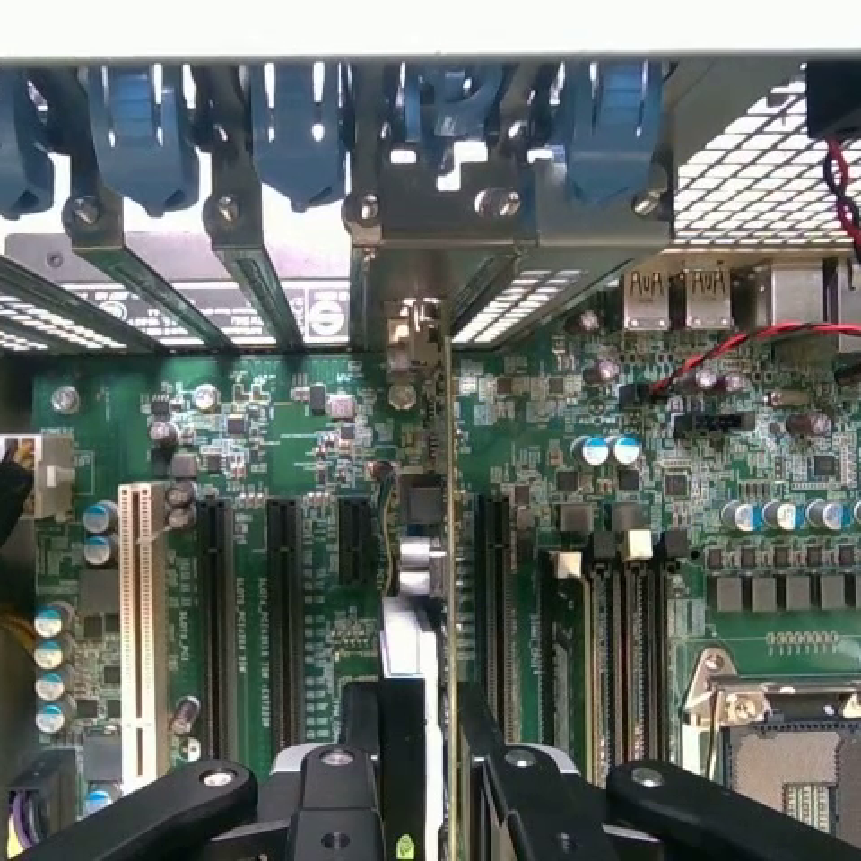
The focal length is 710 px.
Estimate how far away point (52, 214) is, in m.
0.102
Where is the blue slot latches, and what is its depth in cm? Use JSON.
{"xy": [302, 126], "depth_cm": 8.7}
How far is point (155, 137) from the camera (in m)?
0.086
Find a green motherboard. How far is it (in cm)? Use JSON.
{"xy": [309, 451], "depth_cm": 21.1}
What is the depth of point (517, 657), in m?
0.210
